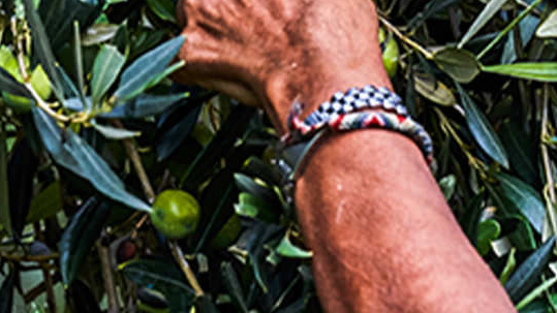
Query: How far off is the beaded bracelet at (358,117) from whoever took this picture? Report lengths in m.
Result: 0.690 m.
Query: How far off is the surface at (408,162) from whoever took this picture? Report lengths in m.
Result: 0.697 m.
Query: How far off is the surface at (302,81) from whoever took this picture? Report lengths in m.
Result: 0.715 m.
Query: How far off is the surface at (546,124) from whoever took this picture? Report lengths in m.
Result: 0.828 m.
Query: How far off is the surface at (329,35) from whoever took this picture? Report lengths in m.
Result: 0.720 m.
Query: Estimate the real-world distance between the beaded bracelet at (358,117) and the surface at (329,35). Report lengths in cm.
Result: 5.0 cm.
